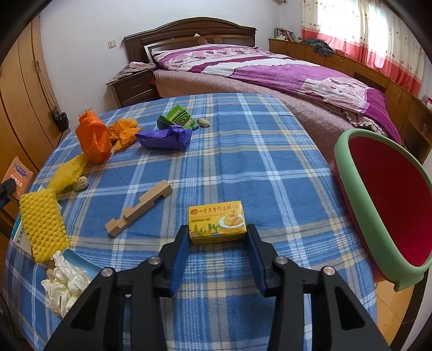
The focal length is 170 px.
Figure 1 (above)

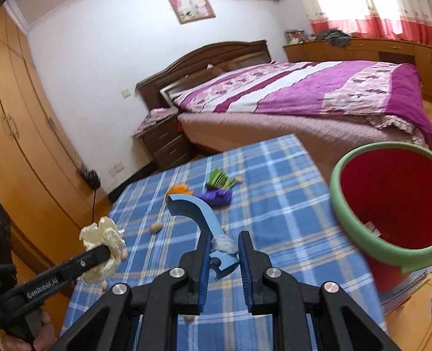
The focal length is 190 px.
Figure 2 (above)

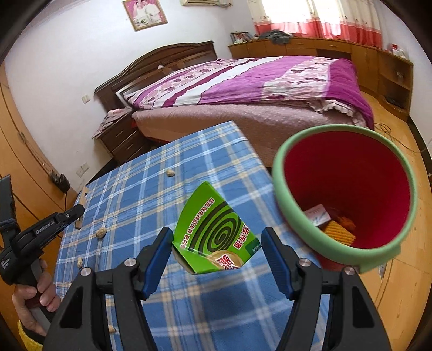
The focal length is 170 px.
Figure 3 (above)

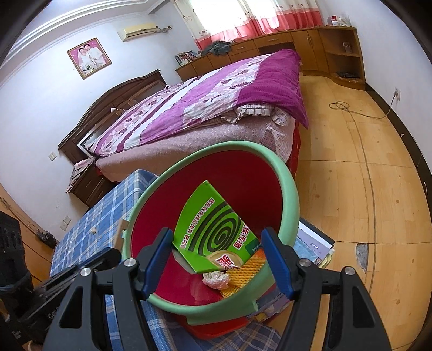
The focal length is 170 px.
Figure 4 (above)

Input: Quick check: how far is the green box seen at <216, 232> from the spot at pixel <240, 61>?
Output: 206.4 cm.
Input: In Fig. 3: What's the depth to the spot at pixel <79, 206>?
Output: 18.9 cm.
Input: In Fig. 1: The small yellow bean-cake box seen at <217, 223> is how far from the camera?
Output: 11.7 cm.
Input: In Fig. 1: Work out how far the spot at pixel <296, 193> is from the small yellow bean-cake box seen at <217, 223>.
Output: 8.8 cm.
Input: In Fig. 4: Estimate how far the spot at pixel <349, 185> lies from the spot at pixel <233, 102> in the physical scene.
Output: 70.2 cm.
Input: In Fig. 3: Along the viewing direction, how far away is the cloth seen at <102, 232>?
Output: 26.5 cm.
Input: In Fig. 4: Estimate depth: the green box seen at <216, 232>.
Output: 11.6 cm.
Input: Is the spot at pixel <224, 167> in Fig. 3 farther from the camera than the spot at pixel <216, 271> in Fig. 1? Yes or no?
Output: Yes.
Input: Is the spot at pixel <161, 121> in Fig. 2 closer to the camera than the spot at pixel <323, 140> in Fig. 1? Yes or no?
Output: No.
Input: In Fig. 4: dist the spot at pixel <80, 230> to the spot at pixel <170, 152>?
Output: 51.8 cm.
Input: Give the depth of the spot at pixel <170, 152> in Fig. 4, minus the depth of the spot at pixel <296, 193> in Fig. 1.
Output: 59.4 cm.
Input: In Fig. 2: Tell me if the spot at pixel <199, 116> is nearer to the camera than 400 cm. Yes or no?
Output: Yes.
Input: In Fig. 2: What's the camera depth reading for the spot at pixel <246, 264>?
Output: 8.3 cm.
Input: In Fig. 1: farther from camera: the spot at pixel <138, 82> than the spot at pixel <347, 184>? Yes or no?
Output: Yes.
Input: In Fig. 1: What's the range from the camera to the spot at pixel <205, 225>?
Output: 11.7 cm.
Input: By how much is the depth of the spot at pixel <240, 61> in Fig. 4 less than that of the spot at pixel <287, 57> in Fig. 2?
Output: 132.1 cm.
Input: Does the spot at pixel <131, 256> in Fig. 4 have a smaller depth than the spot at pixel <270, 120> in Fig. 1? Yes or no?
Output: Yes.
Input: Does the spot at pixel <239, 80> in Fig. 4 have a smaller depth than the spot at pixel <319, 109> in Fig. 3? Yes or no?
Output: No.
